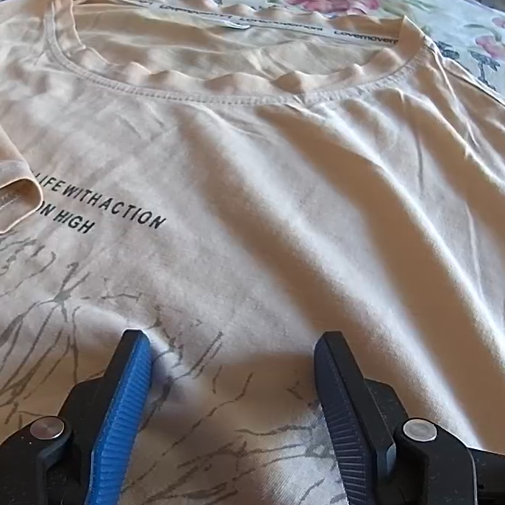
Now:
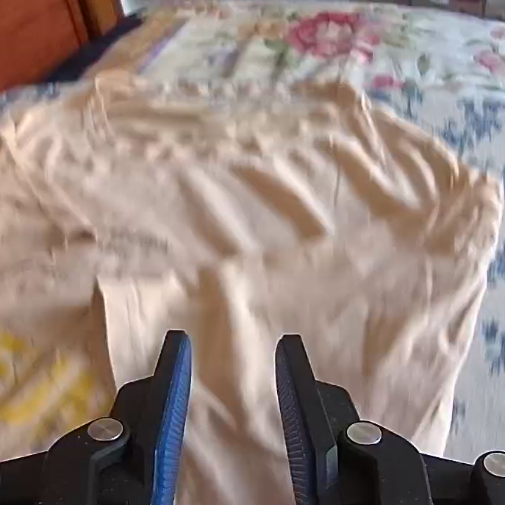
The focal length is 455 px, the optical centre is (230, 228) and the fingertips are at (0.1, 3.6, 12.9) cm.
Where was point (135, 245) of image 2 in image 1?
[104, 211]
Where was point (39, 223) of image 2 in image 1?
out of view
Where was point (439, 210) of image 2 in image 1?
out of view
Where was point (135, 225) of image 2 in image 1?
[106, 180]
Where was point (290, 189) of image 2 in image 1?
[354, 152]
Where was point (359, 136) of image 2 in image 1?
[435, 97]
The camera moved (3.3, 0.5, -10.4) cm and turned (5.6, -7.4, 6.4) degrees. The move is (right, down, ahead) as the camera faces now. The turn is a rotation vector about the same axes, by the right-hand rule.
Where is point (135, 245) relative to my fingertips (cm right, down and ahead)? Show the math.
Match in image 1: (104, 211)
Lens distortion: small
Without the rotation = (104, 211) rotated by (-5.6, 7.4, -6.4) degrees = (166, 266)
Disparity in x = 166 − 135 = 31 px
Pixels from centre = 166 − 230 = -64 px
Depth = (focal length × move right − pixels from centre × move ahead) ÷ disparity = (455 × 3.3 − (-64) × (-10.4)) ÷ 31 = (1501.5 − 665.6) ÷ 31 = 835.9 ÷ 31 = 27.0 cm
Right of the camera = (x − centre x) × depth ÷ focal length = (135 − 230) × 27.0 ÷ 455 = -5.6 cm
Down from the camera = (y − centre y) × depth ÷ focal length = (245 − 228) × 27.0 ÷ 455 = 1.0 cm
From the fingertips = (right, down, depth) − fingertips = (-5.6, 1.0, 27.0) − (0.1, 3.6, 12.9) = (-5.7, -2.6, 14.1) cm
If I closed now, would that point be between the fingertips? no
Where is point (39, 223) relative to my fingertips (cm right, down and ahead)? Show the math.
Match in image 1: out of view, so can't triangulate
Estimated depth ≈ 29.0 cm
Right of the camera ≈ -13.0 cm
Down from the camera ≈ -0.3 cm
From the fingertips = (right, down, depth) − fingertips = (-13.0, -0.3, 29.0) − (0.1, 3.6, 12.9) = (-13.1, -3.9, 16.1) cm
If I closed now, would that point be between the fingertips? no
